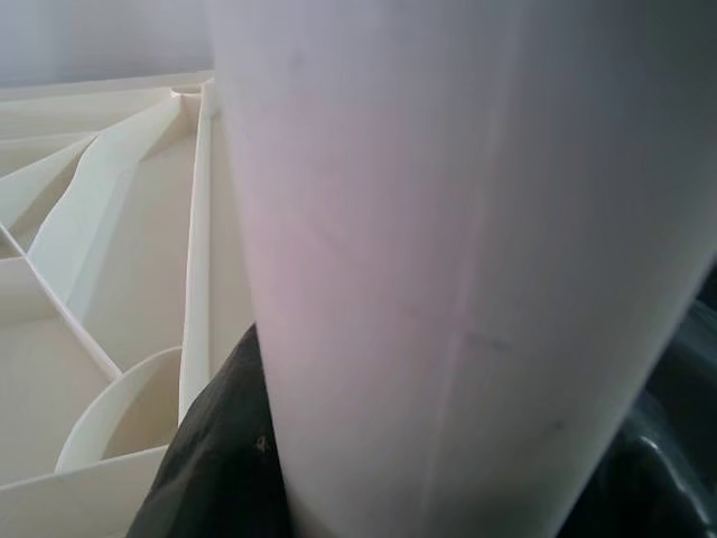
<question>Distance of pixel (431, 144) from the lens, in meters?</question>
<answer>0.046</answer>
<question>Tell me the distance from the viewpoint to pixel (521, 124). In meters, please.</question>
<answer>0.044</answer>
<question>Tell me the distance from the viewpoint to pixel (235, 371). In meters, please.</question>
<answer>0.067</answer>
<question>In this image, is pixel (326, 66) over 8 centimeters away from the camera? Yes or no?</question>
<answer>No</answer>
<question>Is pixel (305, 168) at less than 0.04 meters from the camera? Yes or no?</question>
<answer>No</answer>
